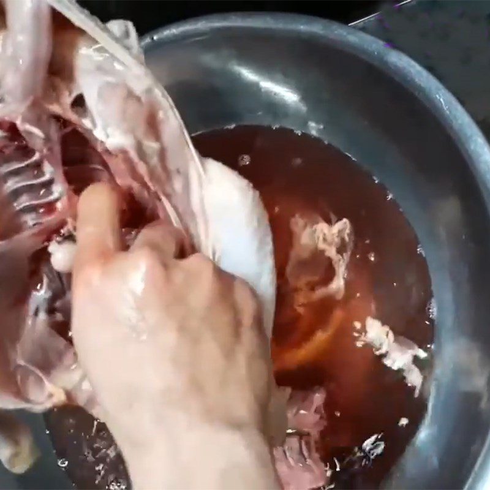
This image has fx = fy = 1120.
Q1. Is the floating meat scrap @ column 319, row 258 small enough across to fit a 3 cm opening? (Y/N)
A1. N.

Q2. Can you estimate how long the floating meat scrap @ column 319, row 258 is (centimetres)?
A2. 7.0

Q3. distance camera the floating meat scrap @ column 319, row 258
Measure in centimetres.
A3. 87.8

